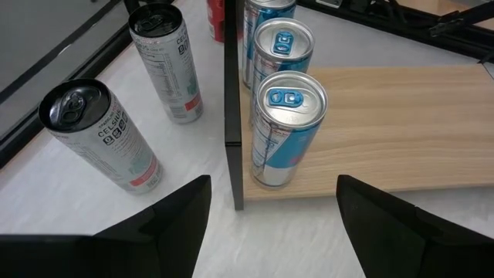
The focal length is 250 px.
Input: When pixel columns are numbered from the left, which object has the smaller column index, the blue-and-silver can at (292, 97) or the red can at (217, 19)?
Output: the red can
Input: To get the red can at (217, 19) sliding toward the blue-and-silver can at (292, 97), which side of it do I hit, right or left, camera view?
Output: left
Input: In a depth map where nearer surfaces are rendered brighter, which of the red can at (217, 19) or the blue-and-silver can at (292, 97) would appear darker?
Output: the red can
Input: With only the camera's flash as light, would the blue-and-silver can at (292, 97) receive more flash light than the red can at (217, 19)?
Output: yes
